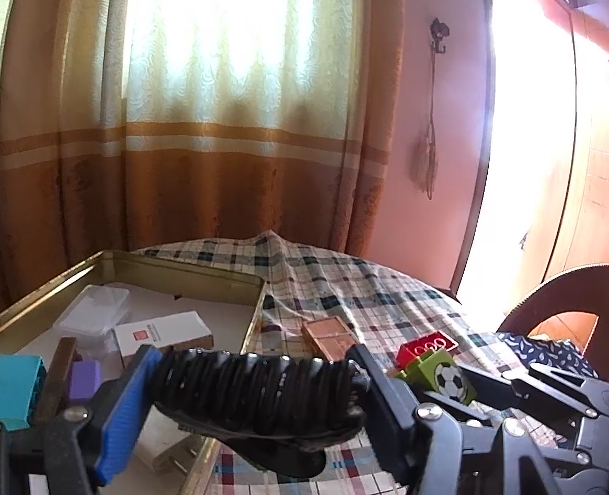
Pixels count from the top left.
Camera distance of pixel (441,277)?
A. 58.0 centimeters B. 220.5 centimeters C. 29.7 centimeters D. 113.1 centimeters
D.
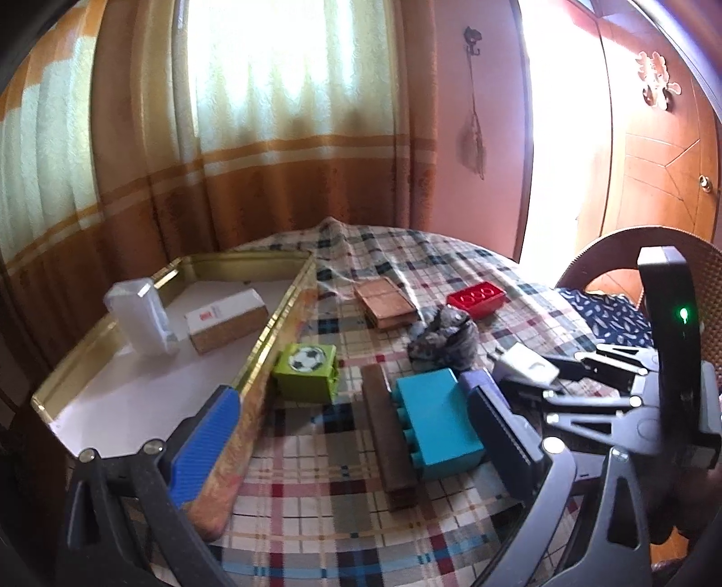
Camera distance of pixel (185,312)?
A. 144.1 centimeters B. 48.6 centimeters C. 83.7 centimeters D. 28.3 centimeters
D.
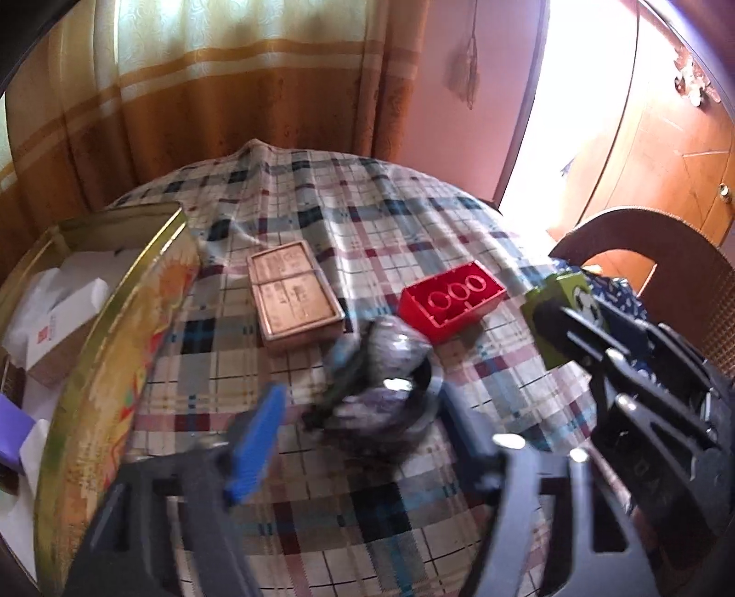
Camera distance of pixel (279,356)?
A. 7.4 centimeters B. 54.2 centimeters C. 28.0 centimeters D. 14.4 centimeters
D.
